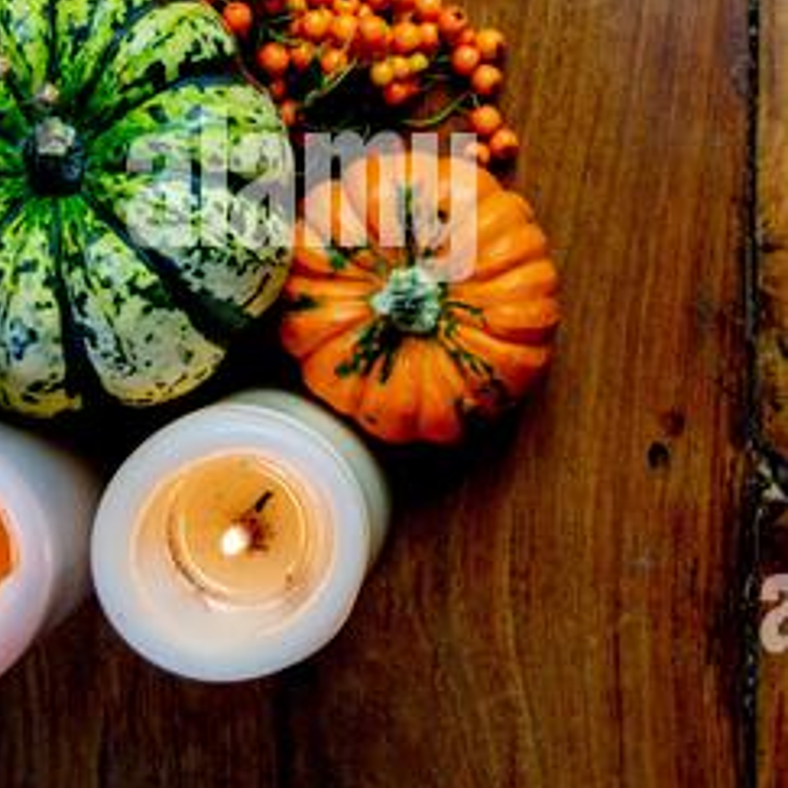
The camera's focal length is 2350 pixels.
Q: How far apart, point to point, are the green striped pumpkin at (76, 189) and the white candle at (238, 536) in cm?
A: about 10.1 cm
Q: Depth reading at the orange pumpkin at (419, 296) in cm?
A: about 59.0 cm
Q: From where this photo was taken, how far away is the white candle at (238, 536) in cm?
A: about 60.7 cm
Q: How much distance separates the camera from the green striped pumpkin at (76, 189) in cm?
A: about 58.2 cm
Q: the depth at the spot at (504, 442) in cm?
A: about 66.2 cm
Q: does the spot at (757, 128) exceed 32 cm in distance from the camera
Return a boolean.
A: true
